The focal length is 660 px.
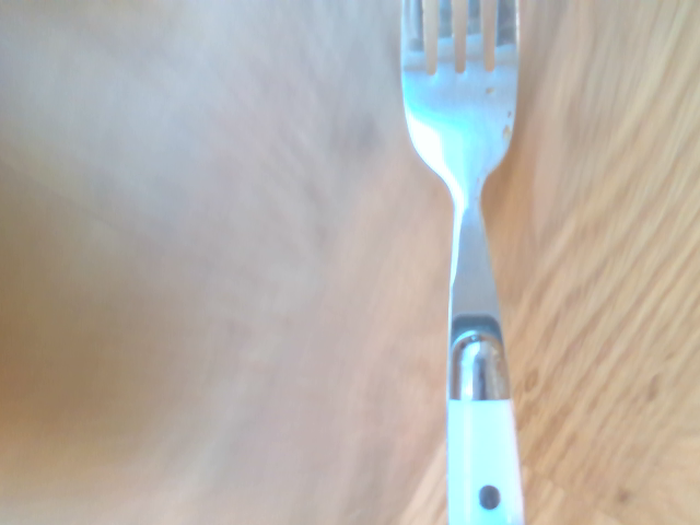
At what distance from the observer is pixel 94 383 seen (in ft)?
0.556

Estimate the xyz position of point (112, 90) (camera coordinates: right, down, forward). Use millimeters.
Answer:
(-61, -42, 171)

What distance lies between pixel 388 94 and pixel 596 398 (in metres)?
0.091

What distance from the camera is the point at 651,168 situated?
0.163 meters

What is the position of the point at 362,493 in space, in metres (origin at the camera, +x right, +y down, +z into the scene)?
(0.003, 0.059, 0.164)

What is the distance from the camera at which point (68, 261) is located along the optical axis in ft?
0.563

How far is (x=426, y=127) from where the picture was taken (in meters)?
0.154

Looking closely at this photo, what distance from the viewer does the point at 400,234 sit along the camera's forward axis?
0.168 m

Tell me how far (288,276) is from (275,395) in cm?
3.0

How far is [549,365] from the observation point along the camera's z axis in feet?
0.543

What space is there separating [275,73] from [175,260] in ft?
0.177

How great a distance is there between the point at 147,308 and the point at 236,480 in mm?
49

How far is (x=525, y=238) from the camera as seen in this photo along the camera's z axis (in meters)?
0.166

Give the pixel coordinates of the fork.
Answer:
[481,329]

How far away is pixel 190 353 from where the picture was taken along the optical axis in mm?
169
